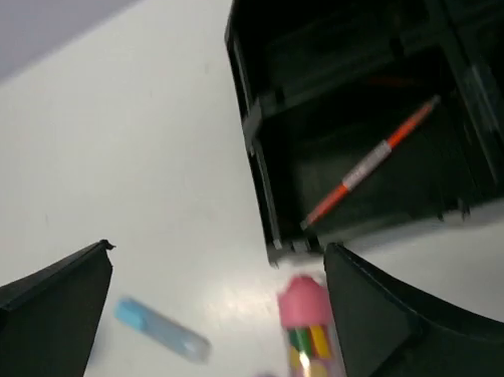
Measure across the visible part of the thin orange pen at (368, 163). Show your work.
Real span ≈ 15.5 cm
Edges: (304, 228), (437, 95)
Apparent span = √((437 − 304)² + (228 − 95)²) = 188 px
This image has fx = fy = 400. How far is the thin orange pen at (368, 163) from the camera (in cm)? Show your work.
Depth = focal length × real span / apparent span = 400 × 15.5 / 188 = 33.0 cm
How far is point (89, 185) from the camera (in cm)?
50.6
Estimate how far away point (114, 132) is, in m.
0.502
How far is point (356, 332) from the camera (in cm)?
11.1
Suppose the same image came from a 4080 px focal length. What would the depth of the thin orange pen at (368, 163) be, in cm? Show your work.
Depth = focal length × real span / apparent span = 4080 × 15.5 / 188 = 336.4 cm
